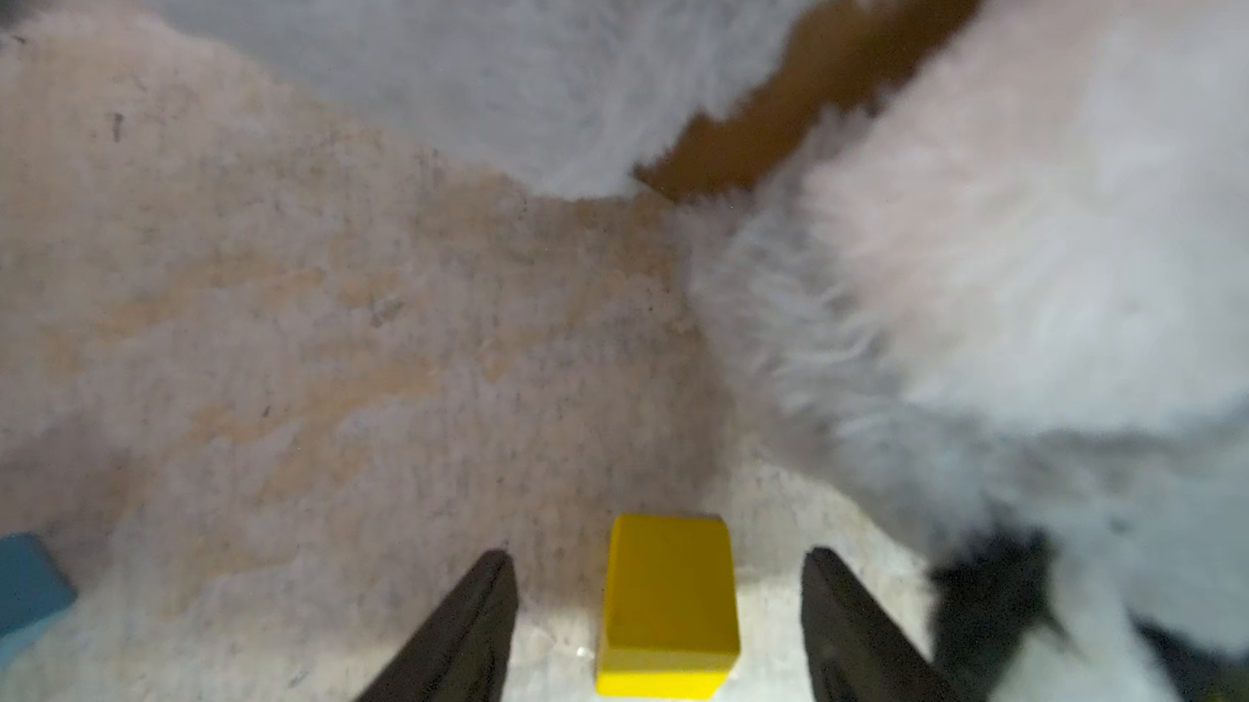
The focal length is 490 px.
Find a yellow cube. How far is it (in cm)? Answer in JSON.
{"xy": [669, 631], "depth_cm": 10.1}
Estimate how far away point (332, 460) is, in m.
0.11
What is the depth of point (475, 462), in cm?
11.7
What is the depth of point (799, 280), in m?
0.06
